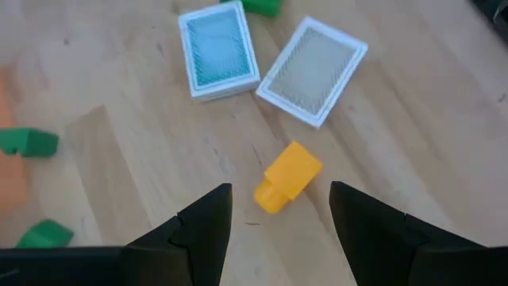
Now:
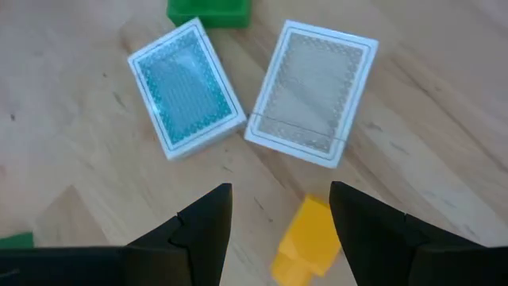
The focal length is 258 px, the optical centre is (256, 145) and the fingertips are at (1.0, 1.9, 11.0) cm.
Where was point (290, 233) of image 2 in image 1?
[274, 166]
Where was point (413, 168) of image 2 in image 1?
[375, 144]
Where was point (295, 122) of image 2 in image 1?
[296, 89]
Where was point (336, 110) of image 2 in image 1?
[329, 86]
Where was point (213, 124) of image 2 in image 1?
[233, 77]
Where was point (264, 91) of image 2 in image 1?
[278, 62]
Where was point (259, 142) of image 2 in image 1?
[266, 98]
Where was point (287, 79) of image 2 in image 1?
[297, 58]
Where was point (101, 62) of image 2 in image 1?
[152, 17]
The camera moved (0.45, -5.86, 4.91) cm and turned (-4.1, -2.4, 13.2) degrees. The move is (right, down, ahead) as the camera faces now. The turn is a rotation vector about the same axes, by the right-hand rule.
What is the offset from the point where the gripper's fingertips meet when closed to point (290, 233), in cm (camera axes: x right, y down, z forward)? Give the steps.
In image 1: (274, 166)
Lens distortion: small
Corrected for the turn = (274, 166) rotated by (4.1, 2.4, -13.2) degrees = (287, 142)
Disparity in y = 142 - 233 = -91 px
Pixels from centre = 142 - 145 = -3 px
Depth = (focal length × move down - pixels from centre × move ahead) / disparity = (258 × (-5.86) - (-3) × 4.91) / (-91) = (-1511.88 - (-14.73)) / (-91) = -1497.15 / (-91) = 16.5 cm
Right of the camera = (x - centre x) × depth / focal length = (290 - 256) × 16.5 / 258 = 2.2 cm
Down from the camera = (y - centre y) × depth / focal length = (233 - 145) × 16.5 / 258 = 5.6 cm
From the fingertips = (right, down, depth) - fingertips = (2.2, 5.6, 16.5) - (1.0, 1.9, 11.0) = (1.2, 3.7, 5.5) cm
Between the fingers? no
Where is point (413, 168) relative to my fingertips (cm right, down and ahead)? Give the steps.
In image 1: (375, 144)
Lens distortion: small
Corrected for the turn = (375, 144) rotated by (4.1, 2.4, -13.2) degrees = (383, 96)
Disparity in y = 96 - 168 = -72 px
Pixels from centre = 96 - 145 = -49 px
Depth = (focal length × move down - pixels from centre × move ahead) / disparity = (258 × (-5.86) - (-49) × 4.91) / (-72) = (-1511.88 - (-240.59)) / (-72) = -1271.29 / (-72) = 17.7 cm
Right of the camera = (x - centre x) × depth / focal length = (413 - 256) × 17.7 / 258 = 10.8 cm
Down from the camera = (y - centre y) × depth / focal length = (168 - 145) × 17.7 / 258 = 1.6 cm
From the fingertips = (right, down, depth) - fingertips = (10.8, 1.6, 17.7) - (1.0, 1.9, 11.0) = (9.8, -0.3, 6.7) cm
Between the fingers? no
